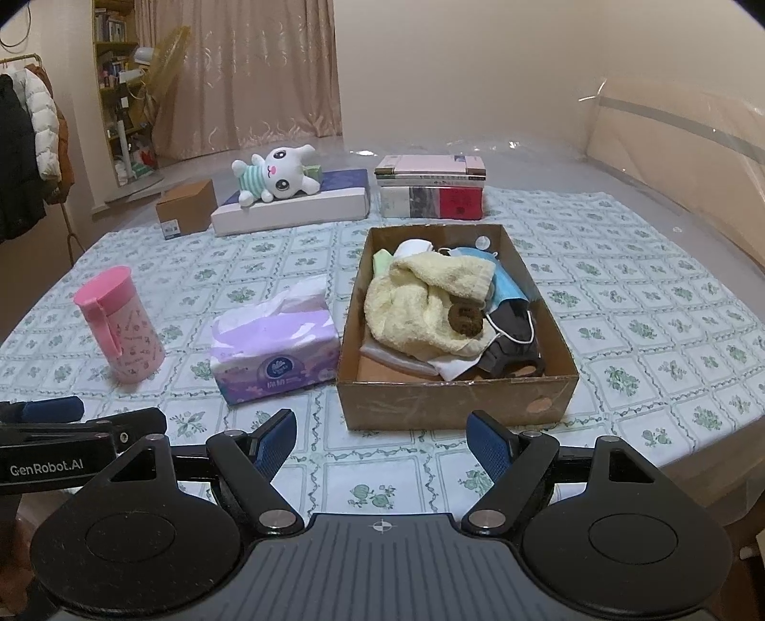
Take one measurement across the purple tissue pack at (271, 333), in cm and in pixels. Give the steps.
True size ≈ 9.6 cm
Opposite edges: (263, 302), (286, 390)
Size in the image = sqrt((286 - 263)^2 + (390 - 302)^2) = 91 px
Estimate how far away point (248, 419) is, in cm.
33.9
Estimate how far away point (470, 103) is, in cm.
130.0
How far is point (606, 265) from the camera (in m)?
0.558
